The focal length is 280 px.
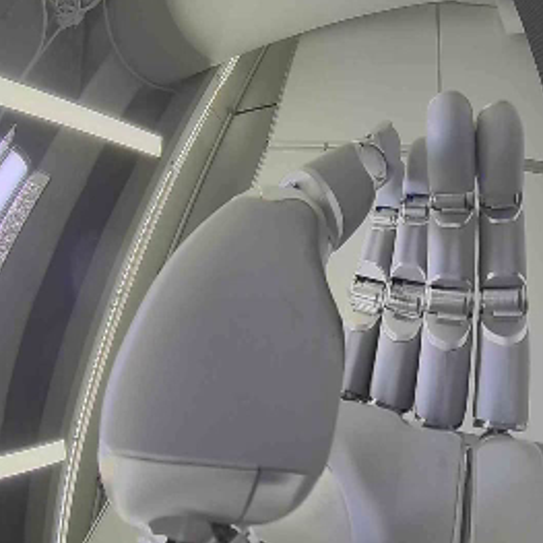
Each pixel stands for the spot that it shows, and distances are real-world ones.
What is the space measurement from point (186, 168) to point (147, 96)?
0.64 meters

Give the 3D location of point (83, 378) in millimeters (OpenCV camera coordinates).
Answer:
(-844, 391, 1102)

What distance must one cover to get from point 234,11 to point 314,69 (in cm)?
51.5

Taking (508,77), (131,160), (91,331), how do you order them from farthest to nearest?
(131,160) → (91,331) → (508,77)

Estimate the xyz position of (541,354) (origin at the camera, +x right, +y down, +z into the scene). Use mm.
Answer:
(782, 223, 572)

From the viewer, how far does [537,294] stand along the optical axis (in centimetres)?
61.9

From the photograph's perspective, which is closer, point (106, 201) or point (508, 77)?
point (508, 77)

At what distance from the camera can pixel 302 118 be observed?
128.1 cm

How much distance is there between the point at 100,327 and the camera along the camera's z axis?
116.6cm

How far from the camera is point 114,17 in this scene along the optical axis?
137.8 cm

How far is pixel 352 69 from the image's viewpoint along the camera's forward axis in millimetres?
1240

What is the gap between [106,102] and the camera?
1.54m

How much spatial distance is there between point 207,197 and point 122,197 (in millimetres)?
496

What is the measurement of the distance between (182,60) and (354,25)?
42.44 inches

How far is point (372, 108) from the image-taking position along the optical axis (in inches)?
43.07

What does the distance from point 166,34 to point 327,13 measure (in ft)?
3.17

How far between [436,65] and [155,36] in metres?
1.60

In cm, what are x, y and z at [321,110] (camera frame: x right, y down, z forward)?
(22.6, -61.7, 123.9)

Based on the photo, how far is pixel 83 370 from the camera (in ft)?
3.65

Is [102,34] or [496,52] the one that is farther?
[102,34]

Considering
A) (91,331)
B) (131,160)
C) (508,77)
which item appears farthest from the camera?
(131,160)

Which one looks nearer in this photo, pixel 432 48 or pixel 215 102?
pixel 432 48

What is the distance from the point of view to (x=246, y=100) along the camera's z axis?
1.85 m
